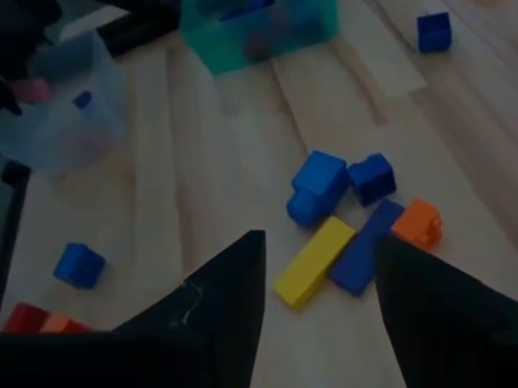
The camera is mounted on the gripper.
Looking at the gripper camera image, is the blue cube at (81, 264) narrower than 2 cm? True or false?
Answer: False.
Toward which side of the image, left or right, must the blue cube at (81, 264) move to be horizontally centred?
Answer: right
